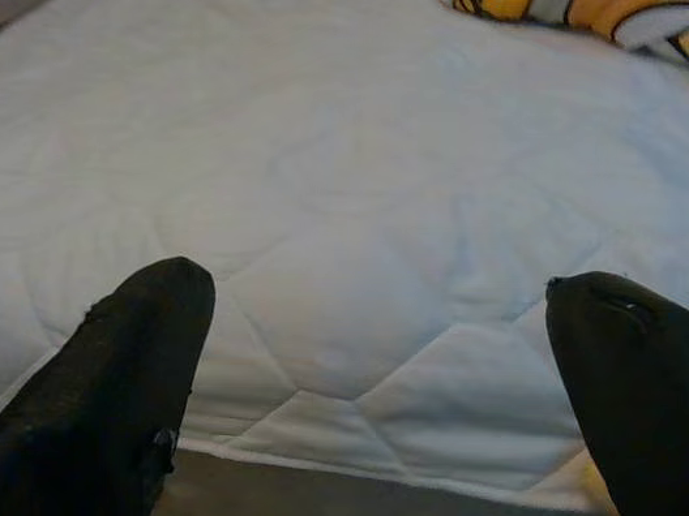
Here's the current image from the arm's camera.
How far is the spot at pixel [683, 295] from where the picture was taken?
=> 0.302 m
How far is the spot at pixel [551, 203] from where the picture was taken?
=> 0.365 m
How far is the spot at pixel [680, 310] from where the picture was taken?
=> 0.078 m
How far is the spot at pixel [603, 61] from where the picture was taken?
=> 0.475 m
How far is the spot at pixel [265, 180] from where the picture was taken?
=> 0.446 m
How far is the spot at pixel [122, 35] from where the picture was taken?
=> 0.811 m
